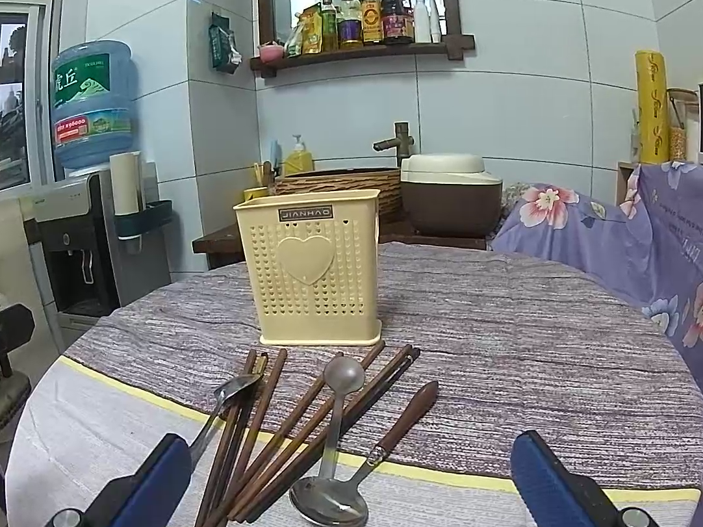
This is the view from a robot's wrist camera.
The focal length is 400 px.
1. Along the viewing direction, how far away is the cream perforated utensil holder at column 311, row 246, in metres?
About 0.380 m
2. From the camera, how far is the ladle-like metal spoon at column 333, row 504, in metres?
About 0.205 m
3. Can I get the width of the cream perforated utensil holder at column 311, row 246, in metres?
About 0.131 m
